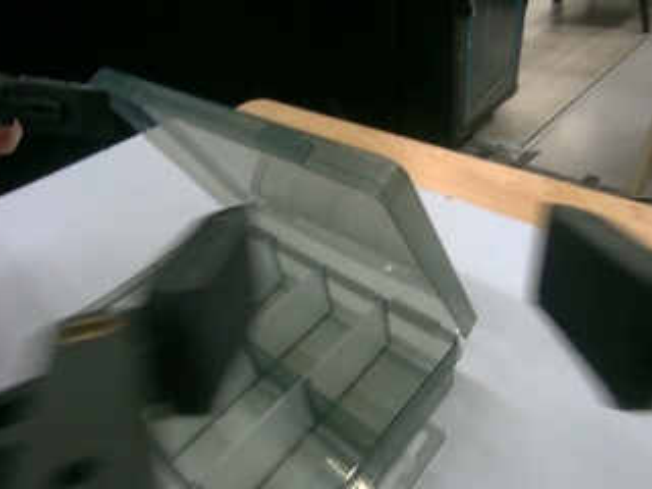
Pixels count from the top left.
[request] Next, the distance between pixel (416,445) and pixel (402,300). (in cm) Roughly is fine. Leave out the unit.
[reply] 7
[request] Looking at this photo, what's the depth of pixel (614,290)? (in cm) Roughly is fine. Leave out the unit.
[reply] 7
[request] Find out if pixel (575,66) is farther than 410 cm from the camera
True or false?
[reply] false
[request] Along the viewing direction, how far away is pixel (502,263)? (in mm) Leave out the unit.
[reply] 309
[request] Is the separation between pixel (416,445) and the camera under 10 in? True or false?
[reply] true
